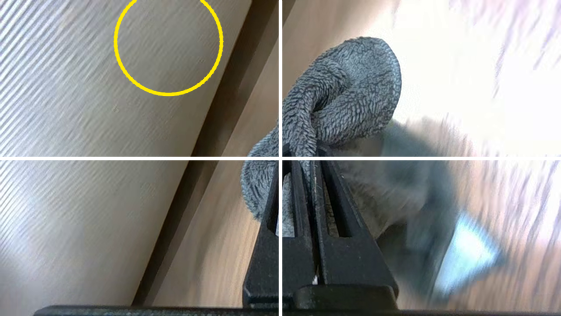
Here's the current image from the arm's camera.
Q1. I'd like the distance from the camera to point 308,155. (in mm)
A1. It's about 110 mm away.

